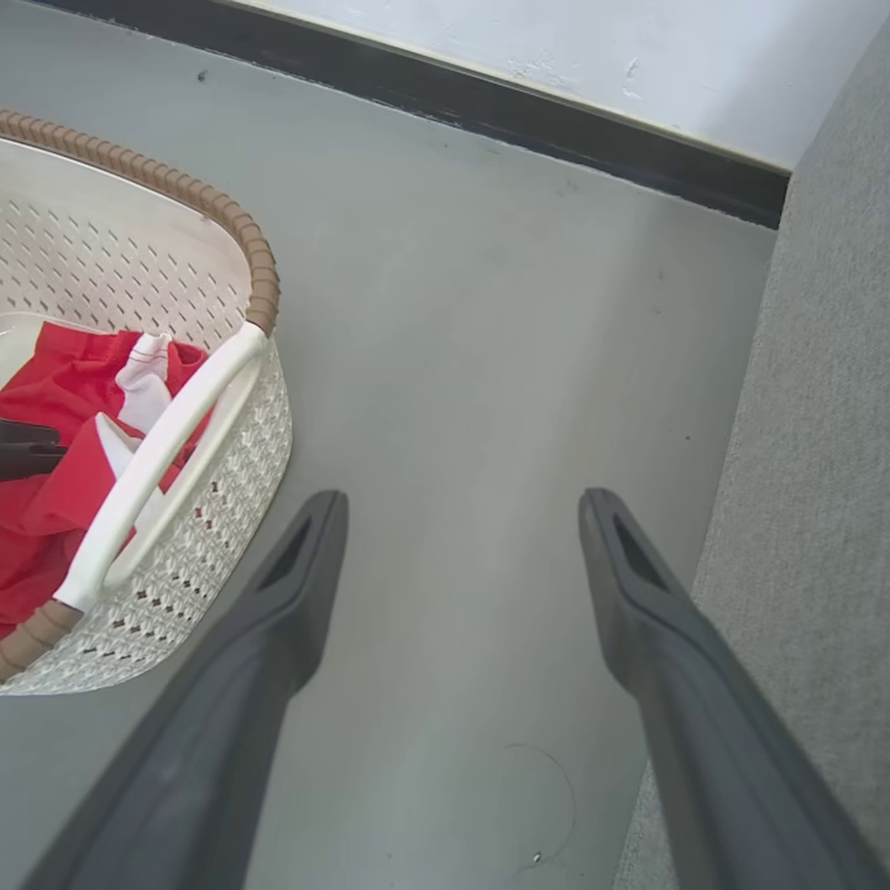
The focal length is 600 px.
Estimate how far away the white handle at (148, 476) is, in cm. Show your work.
True size ~ 11.4 cm
Edge pixels: (63, 602), (251, 324)
Size in the image = sqrt((251 - 63)**2 + (602 - 324)**2) = 336 px
Depth = focal length * true size / size in the image = 600 * 11.4 / 336 = 20.4 cm
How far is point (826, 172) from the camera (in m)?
0.268
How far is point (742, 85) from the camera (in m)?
0.390
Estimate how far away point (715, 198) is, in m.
0.453
